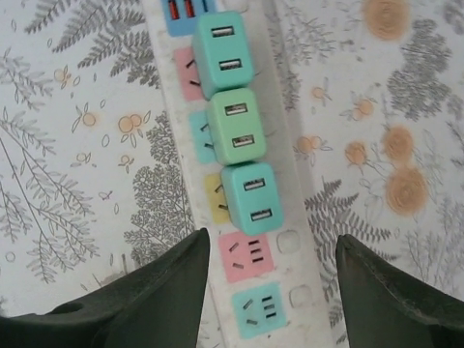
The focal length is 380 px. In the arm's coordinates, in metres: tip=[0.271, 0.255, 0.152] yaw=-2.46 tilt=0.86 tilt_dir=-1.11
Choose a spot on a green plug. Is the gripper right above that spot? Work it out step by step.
Green plug: pixel (237, 126)
Where the gripper would land: (243, 221)
Gap right in the picture ~ -0.003 m
Gap up in the picture ~ 0.053 m
Picture right, in the arm's axes = (cos(yaw), sin(yaw)) = (cos(-2.46), sin(-2.46)) = (-0.777, -0.630)
Picture up, in the arm's axes = (-sin(yaw), cos(yaw)) = (0.630, -0.777)
Move = gap right * picture right + gap up * picture up = -0.003 * (-0.777, -0.630) + 0.053 * (0.630, -0.777) = (0.036, -0.039) m
New position = tip + move = (0.271, 0.255) + (0.036, -0.039) = (0.307, 0.216) m
Distance to move = sqrt(0.036**2 + (-0.039)**2) = 0.053 m
Lined up (within 0.02 m)? 0.053 >= 0.02, so no
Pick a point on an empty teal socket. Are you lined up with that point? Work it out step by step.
Empty teal socket: pixel (258, 310)
Where the gripper would land: (243, 221)
Gap right in the picture ~ 0.018 m
Gap up in the picture ~ -0.069 m
Picture right, in the arm's axes = (cos(yaw), sin(yaw)) = (cos(-2.46), sin(-2.46)) = (-0.777, -0.630)
Picture up, in the arm's axes = (-sin(yaw), cos(yaw)) = (0.630, -0.777)
Move = gap right * picture right + gap up * picture up = 0.018 * (-0.777, -0.630) + (-0.069) * (0.630, -0.777) = (-0.057, 0.042) m
New position = tip + move = (0.271, 0.255) + (-0.057, 0.042) = (0.214, 0.297) m
Distance to move = sqrt((-0.057)**2 + 0.042**2) = 0.071 m
Lined up (within 0.02 m)? 0.071 >= 0.02, so no
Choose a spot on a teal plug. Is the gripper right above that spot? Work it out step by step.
Teal plug: pixel (223, 53)
Where the gripper would land: (243, 221)
Gap right in the picture ~ -0.011 m
Gap up in the picture ~ 0.093 m
Picture right, in the arm's axes = (cos(yaw), sin(yaw)) = (cos(-2.46), sin(-2.46)) = (-0.777, -0.630)
Picture up, in the arm's axes = (-sin(yaw), cos(yaw)) = (0.630, -0.777)
Move = gap right * picture right + gap up * picture up = -0.011 * (-0.777, -0.630) + 0.093 * (0.630, -0.777) = (0.067, -0.065) m
New position = tip + move = (0.271, 0.255) + (0.067, -0.065) = (0.338, 0.190) m
Distance to move = sqrt(0.067**2 + (-0.065)**2) = 0.093 m
Lined up (within 0.02 m)? 0.093 >= 0.02, so no
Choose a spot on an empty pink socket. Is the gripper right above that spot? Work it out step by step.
Empty pink socket: pixel (247, 256)
Where the gripper would land: (243, 221)
Gap right in the picture ~ 0.010 m
Gap up in the picture ~ -0.030 m
Picture right, in the arm's axes = (cos(yaw), sin(yaw)) = (cos(-2.46), sin(-2.46)) = (-0.777, -0.630)
Picture up, in the arm's axes = (-sin(yaw), cos(yaw)) = (0.630, -0.777)
Move = gap right * picture right + gap up * picture up = 0.010 * (-0.777, -0.630) + (-0.030) * (0.630, -0.777) = (-0.027, 0.017) m
New position = tip + move = (0.271, 0.255) + (-0.027, 0.017) = (0.244, 0.272) m
Distance to move = sqrt((-0.027)**2 + 0.017**2) = 0.032 m
Lined up (within 0.02 m)? 0.032 >= 0.02, so no
